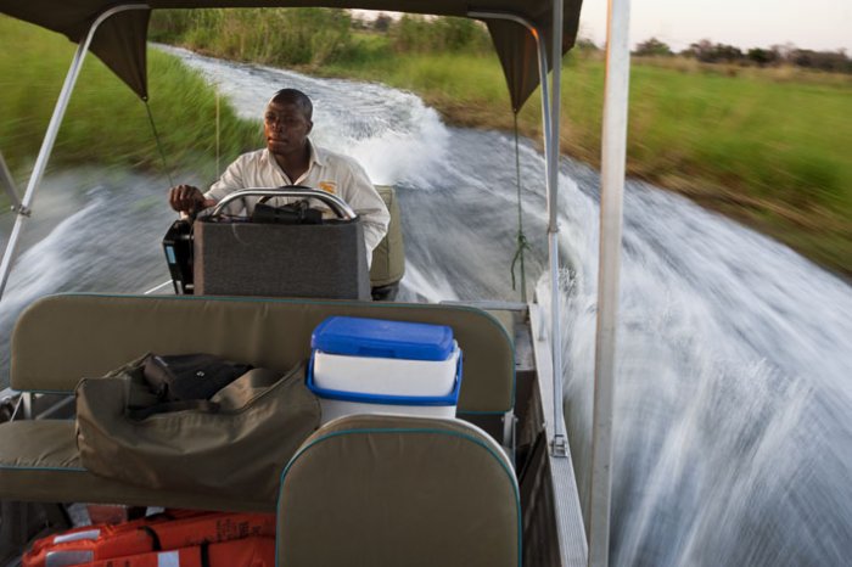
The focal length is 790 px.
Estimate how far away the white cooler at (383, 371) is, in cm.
155.6
